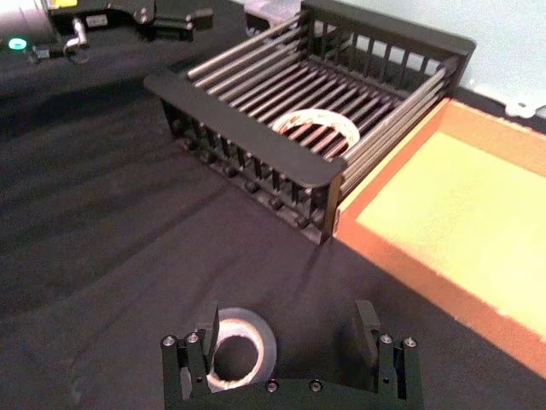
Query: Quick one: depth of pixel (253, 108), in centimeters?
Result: I'd estimate 42.1 centimeters.
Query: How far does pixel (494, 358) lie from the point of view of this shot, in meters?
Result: Pixel (494, 358) sits about 0.231 meters away.
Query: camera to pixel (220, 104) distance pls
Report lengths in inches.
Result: 11.3 inches.
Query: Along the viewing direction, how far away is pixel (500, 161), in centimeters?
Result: 34.9 centimeters from the camera.
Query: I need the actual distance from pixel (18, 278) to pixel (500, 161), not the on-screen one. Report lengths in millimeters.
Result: My estimate is 476 millimeters.
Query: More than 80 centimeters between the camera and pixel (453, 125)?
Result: No
